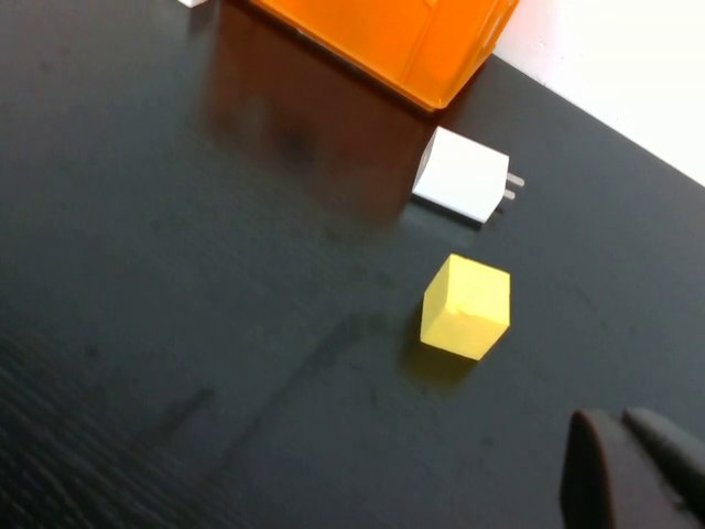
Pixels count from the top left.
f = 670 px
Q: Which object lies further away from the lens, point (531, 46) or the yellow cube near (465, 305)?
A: Point (531, 46), by depth.
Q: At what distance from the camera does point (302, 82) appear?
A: 46.6 cm, roughly.
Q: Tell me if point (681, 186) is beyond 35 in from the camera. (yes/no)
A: no
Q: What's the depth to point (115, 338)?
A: I'd estimate 30.3 cm.
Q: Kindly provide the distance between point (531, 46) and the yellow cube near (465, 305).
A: That's roughly 33.6 cm.
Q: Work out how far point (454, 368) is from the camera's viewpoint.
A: 35.8 cm or so.
